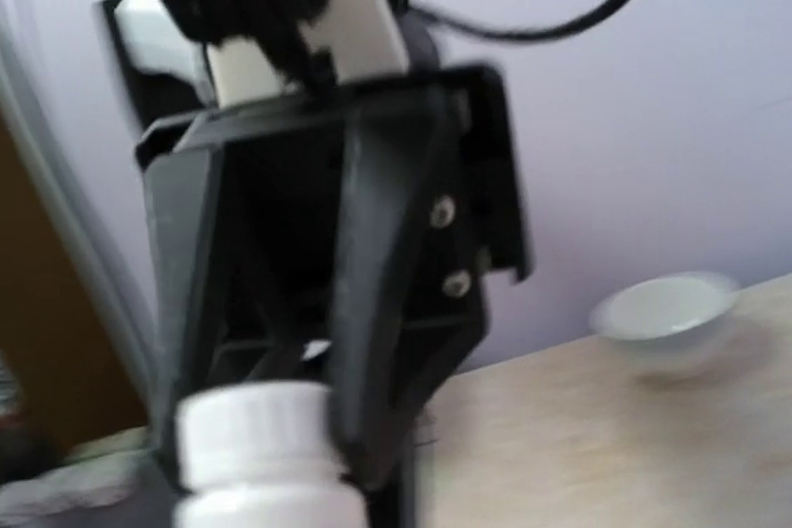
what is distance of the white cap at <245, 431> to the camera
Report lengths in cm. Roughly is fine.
About 11 cm.

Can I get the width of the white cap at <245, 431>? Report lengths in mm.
About 16 mm.

